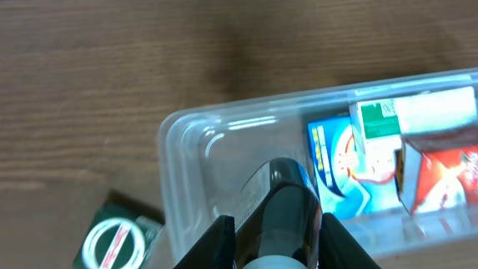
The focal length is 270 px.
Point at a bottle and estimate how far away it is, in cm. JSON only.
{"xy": [279, 225], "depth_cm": 8.9}
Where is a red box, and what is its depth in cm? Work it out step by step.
Position in the image: (453, 162)
Opposite edges: (452, 131), (463, 204)
Size in the image = √((463 - 452)² + (204 - 131)²) = 74 px
Physical size ≈ 6.8 cm
Depth = focal length × physical size / size in the image = 270 × 6.8 / 74 = 24.8 cm
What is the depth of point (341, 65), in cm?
31.4
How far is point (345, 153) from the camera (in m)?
0.278
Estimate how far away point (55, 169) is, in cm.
28.1
